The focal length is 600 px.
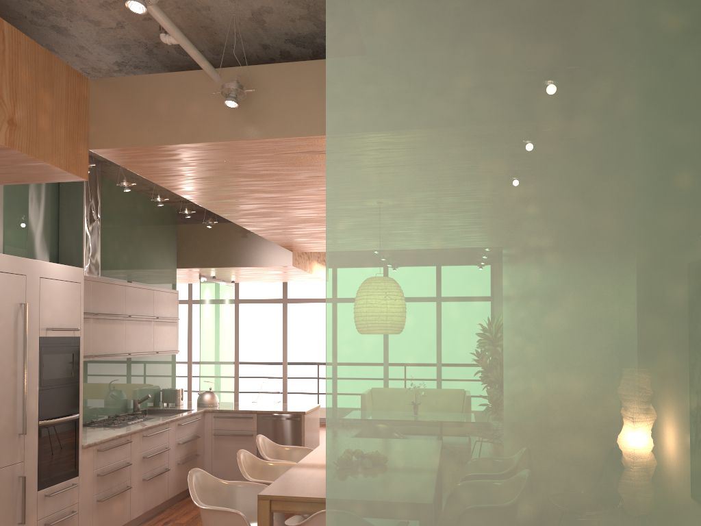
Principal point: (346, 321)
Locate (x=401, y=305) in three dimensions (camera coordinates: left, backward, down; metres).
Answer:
(-0.18, -2.00, -0.05)

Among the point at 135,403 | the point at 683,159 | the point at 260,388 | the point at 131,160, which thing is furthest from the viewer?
the point at 260,388

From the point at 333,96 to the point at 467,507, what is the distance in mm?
1432

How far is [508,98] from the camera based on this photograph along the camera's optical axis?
1950mm

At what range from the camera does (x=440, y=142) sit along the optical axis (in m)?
1.99

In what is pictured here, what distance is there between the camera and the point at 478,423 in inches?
76.6

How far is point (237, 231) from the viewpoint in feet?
25.3

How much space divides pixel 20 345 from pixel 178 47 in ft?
7.22

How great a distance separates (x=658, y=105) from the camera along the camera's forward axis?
1.87m

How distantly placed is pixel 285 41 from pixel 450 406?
242 cm

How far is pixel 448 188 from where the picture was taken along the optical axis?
1980mm

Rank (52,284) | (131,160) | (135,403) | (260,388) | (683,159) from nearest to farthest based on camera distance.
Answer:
(683,159), (131,160), (52,284), (135,403), (260,388)

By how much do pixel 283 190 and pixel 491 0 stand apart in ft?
8.33

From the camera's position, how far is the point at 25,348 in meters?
4.04

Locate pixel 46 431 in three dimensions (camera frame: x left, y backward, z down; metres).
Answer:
(2.14, -4.31, 0.78)

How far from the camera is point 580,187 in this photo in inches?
75.0

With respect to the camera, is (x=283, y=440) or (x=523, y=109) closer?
(x=523, y=109)

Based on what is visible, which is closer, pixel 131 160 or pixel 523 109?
pixel 523 109

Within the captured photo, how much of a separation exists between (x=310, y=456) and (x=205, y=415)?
8.72 feet

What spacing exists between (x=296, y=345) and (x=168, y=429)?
615cm

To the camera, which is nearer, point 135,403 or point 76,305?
point 76,305

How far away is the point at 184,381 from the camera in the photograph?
12516 mm

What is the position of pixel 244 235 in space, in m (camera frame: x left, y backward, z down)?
(1.30, -7.70, -1.10)
